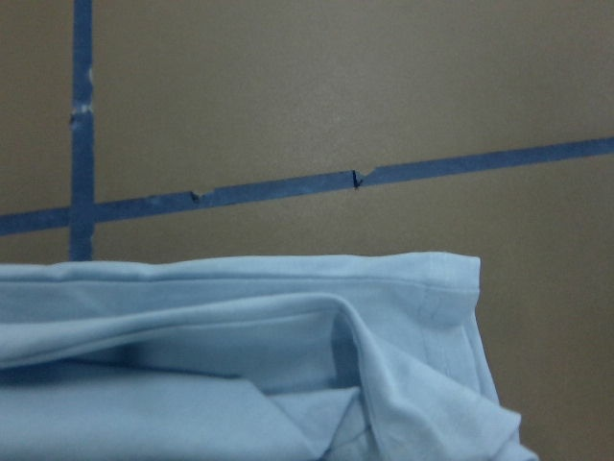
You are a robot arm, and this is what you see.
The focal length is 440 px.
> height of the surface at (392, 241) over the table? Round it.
0cm
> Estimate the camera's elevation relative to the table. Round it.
18cm
